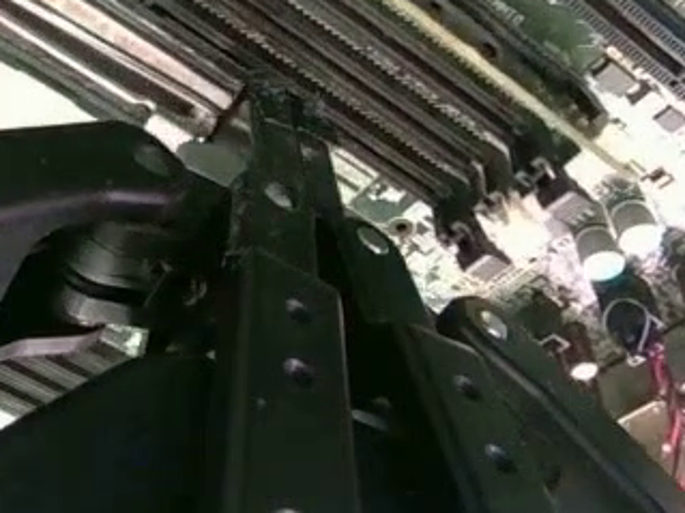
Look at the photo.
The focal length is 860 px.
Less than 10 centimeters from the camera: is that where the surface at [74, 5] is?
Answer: No.
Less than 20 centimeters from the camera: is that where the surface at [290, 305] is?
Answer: Yes.
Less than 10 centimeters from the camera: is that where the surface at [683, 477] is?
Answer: No.
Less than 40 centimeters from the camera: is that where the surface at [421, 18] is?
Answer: Yes.
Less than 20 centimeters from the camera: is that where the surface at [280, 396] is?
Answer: Yes.
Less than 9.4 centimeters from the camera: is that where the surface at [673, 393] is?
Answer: No.
